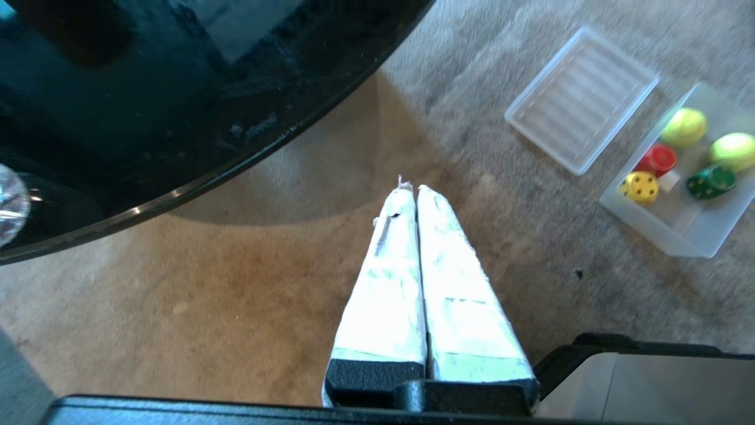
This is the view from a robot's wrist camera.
To grasp the fuzzy yellow-green tennis ball at (682, 133), the gripper must open about 6.2 centimeters.
The range from the camera to the die at (638, 188) is 65.0 centimeters.
